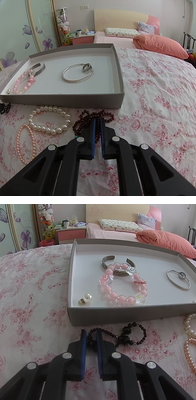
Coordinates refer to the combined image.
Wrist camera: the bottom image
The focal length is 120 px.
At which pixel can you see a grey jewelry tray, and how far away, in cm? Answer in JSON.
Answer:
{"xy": [138, 313], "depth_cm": 12.6}

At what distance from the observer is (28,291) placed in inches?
6.69

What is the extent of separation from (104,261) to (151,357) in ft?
0.650

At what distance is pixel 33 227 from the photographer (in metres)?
1.413

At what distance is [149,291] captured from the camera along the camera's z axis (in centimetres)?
18.5

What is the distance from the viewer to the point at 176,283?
21.4 centimetres

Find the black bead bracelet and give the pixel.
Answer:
(131, 335)

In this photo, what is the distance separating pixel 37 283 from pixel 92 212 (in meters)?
2.025

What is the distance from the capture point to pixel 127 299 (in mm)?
155

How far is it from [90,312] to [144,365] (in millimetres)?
72

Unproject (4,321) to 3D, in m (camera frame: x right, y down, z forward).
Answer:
(-0.137, 0.028, 0.127)

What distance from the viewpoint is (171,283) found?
210 mm

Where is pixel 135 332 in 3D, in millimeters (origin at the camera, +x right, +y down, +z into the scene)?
(48, 38, 136)

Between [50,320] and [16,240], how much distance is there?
4.846 feet

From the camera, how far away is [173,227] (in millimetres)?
1828

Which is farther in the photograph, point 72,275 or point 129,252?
point 129,252

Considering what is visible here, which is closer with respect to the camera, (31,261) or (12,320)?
(12,320)

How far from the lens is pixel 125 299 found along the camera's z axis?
0.509 ft

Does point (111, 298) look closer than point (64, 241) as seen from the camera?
Yes
